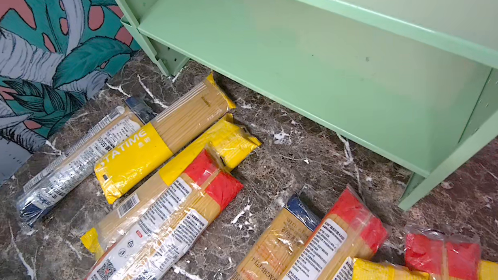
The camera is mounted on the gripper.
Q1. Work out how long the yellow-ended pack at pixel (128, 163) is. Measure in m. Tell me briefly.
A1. End to end, the yellow-ended pack at pixel (128, 163) spans about 0.257 meters.

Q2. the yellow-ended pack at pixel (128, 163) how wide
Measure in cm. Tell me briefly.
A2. The yellow-ended pack at pixel (128, 163) is roughly 7.0 centimeters across.

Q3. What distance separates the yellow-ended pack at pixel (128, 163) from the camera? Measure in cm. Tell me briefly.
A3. The z-distance from the camera to the yellow-ended pack at pixel (128, 163) is 46.8 centimeters.

